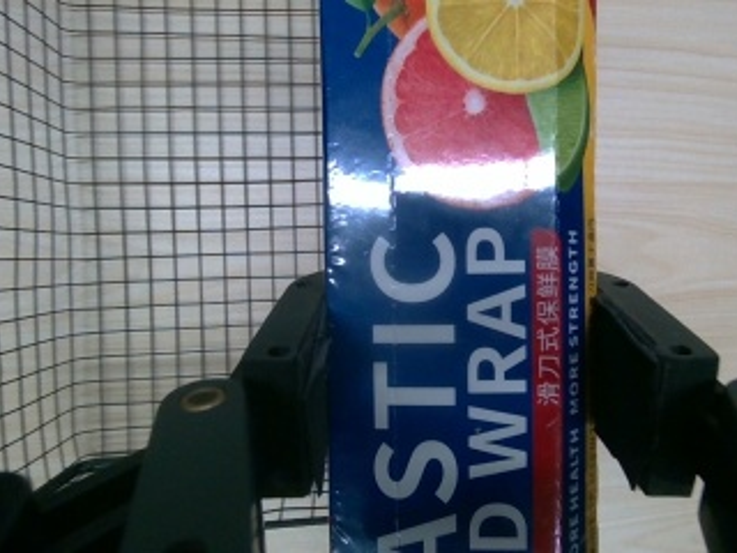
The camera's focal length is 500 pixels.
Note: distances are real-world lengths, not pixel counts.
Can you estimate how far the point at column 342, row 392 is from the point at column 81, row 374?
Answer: around 0.251 metres
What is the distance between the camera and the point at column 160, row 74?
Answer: around 0.272 metres
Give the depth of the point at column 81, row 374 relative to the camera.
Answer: around 0.274 metres
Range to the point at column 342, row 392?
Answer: around 0.073 metres
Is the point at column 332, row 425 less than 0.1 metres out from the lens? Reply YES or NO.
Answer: YES
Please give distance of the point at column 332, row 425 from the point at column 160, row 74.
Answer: around 0.257 metres
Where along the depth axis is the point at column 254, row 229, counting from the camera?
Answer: around 0.277 metres
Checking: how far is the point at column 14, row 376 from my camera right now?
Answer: around 0.271 metres
